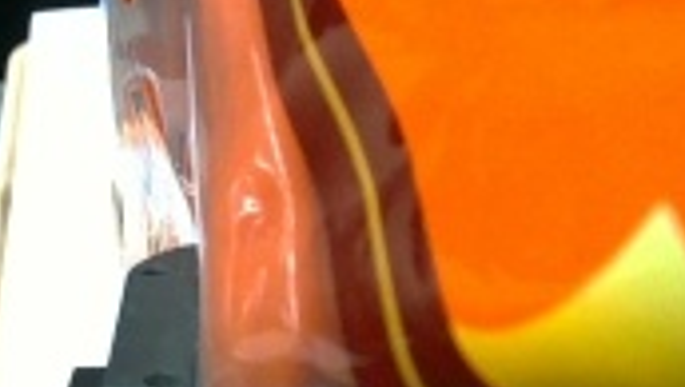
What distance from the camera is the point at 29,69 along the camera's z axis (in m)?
0.42

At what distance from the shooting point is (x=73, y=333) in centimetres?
28.9

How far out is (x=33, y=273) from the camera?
1.015ft

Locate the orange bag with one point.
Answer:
(575, 77)

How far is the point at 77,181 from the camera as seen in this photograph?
1.150 feet

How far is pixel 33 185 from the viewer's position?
1.134 ft

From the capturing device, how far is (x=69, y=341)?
286mm

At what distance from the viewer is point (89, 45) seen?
42.9 centimetres

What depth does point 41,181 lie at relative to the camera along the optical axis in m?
0.35
